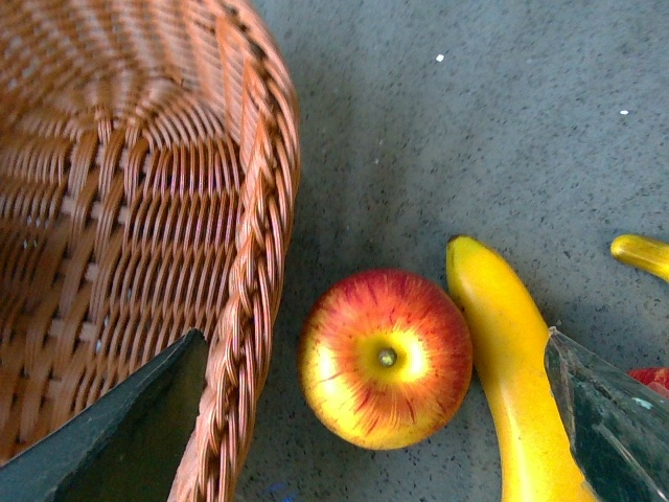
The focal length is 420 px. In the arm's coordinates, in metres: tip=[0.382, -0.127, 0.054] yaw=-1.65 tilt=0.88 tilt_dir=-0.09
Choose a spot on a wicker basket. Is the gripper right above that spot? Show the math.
Wicker basket: pixel (150, 141)
Where the gripper would land: (351, 368)
Gap right in the picture ≈ -0.110 m
Gap up in the picture ≈ 0.125 m
Picture right, in the arm's axes = (cos(yaw), sin(yaw)) = (cos(-1.65), sin(-1.65)) = (-0.079, -0.997)
Picture up, in the arm's axes = (-sin(yaw), cos(yaw)) = (0.997, -0.079)
Move = gap right · picture right + gap up · picture up = -0.110 · (-0.079, -0.997) + 0.125 · (0.997, -0.079) = (0.133, 0.100) m
Target = tip + move = (0.382, -0.127) + (0.133, 0.100) = (0.515, -0.027) m
Distance to move = √(0.133² + 0.100²) = 0.166 m
Lined up (within 0.02 m)? 0.166 ≥ 0.02, so no
